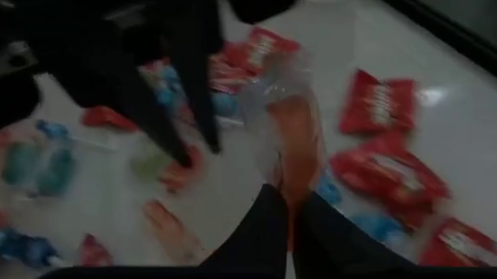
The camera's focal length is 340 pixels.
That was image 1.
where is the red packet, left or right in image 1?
right

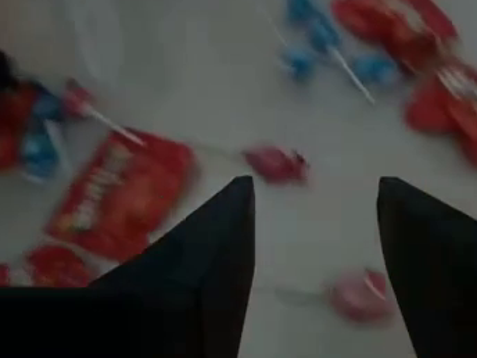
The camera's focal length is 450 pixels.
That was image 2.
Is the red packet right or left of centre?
left

